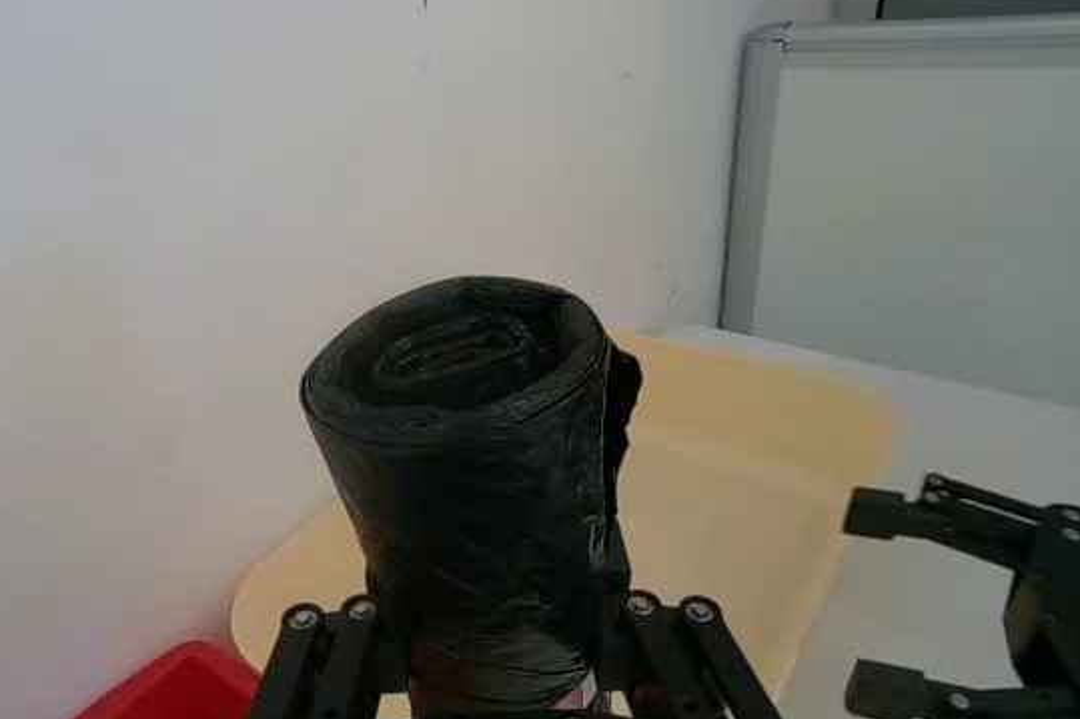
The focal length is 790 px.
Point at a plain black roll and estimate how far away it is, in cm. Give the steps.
Position in the image: (481, 581)
Endpoints: (433, 285), (579, 682)
Size in pixels = sqrt((579 - 433)^2 + (682 - 285)^2) = 423 px
Real size: about 8.3 cm
Depth = focal length * real size / size in pixels = 790 * 8.3 / 423 = 15.5 cm
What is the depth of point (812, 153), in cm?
83.2
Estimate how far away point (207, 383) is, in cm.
36.5
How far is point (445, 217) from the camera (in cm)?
48.3
